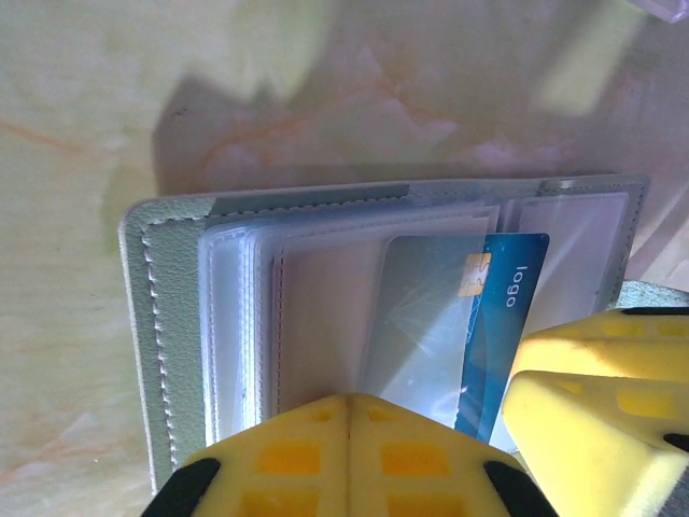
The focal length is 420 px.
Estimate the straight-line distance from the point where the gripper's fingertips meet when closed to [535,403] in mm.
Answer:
46

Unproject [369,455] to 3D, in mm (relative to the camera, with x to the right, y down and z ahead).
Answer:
(4, 31, 66)

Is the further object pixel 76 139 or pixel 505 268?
pixel 505 268

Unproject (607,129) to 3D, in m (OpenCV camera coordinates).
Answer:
(0.082, -0.040, 0.131)

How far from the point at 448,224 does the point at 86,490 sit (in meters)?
0.09

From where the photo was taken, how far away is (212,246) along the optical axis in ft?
0.23

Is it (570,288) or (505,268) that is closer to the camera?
(505,268)

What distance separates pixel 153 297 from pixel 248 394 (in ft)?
0.09

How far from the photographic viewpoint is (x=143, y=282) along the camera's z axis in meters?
0.07

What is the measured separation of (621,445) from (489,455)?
3.5cm

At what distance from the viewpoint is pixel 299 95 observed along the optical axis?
0.08m

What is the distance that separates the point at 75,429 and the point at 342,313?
0.176 ft

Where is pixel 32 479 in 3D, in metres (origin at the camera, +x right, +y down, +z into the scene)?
(-0.057, 0.040, 0.076)

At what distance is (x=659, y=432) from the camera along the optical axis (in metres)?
0.08

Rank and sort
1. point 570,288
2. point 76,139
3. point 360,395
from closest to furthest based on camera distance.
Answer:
point 76,139, point 360,395, point 570,288

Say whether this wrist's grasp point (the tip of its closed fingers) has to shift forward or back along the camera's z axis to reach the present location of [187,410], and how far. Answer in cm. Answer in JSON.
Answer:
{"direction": "back", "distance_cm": 1.7}

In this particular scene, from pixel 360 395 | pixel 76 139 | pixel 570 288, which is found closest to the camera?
pixel 76 139

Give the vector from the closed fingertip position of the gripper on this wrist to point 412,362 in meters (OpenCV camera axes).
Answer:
(0.015, -0.005, 0.006)

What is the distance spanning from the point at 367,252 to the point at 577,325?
0.08m

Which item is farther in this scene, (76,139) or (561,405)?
(561,405)

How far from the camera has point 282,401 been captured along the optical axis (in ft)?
0.28

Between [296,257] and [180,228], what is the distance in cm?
2.0

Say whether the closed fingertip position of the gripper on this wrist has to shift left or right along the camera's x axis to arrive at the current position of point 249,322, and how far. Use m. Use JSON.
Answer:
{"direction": "left", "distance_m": 0.018}

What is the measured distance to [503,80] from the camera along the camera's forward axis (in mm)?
102

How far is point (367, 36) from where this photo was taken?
8.1 cm

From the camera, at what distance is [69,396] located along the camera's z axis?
0.07 m

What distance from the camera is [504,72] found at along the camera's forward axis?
0.10 m
